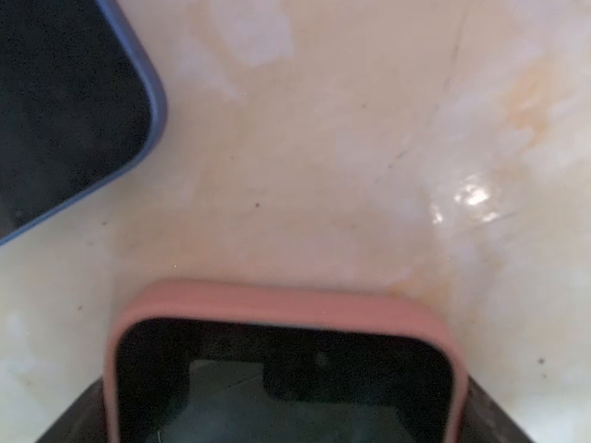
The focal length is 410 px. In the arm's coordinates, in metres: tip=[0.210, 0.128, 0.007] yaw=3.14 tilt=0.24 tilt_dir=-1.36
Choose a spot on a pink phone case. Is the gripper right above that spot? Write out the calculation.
Pink phone case: pixel (188, 300)
Going straight down, the gripper lands at: (283, 401)
Offset right in the picture ≈ -0.017 m
Offset up in the picture ≈ 0.031 m
Picture right, in the arm's axes = (cos(yaw), sin(yaw)) = (cos(3.14), sin(3.14)) = (-1.000, 0.002)
Picture up, in the arm's axes = (-sin(yaw), cos(yaw)) = (-0.002, -1.000)
Move = offset right × picture right + offset up × picture up = -0.017 × (-1.000, 0.002) + 0.031 × (-0.002, -1.000) = (0.017, -0.031) m
Target = tip + move = (0.210, 0.128) + (0.017, -0.031) = (0.227, 0.097) m
Distance to move = √(0.017² + (-0.031)²) = 0.035 m
Lined up (within 0.02 m)? 0.035 ≥ 0.02, so no
